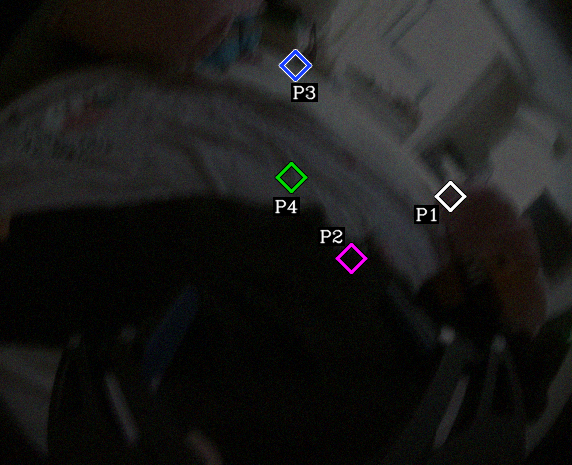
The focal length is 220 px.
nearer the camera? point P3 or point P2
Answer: Point P2
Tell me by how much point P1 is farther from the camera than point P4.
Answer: 10.6 in
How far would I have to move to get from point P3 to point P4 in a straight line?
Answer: 48.9 in
